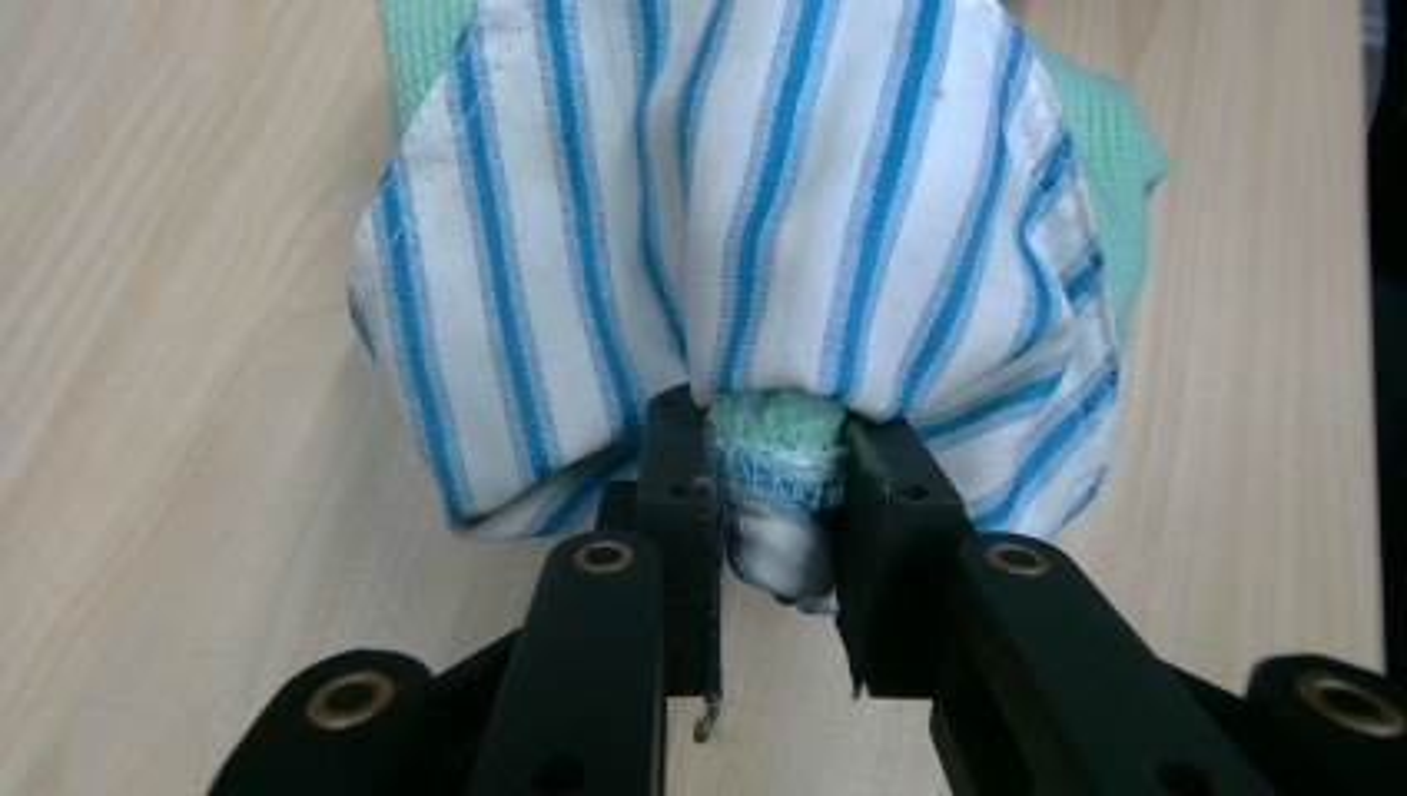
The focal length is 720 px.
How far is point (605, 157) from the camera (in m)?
0.095
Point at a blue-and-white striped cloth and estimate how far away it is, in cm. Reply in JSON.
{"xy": [731, 217], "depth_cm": 8.6}
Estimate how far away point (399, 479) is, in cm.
15.3
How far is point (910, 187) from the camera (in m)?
0.085
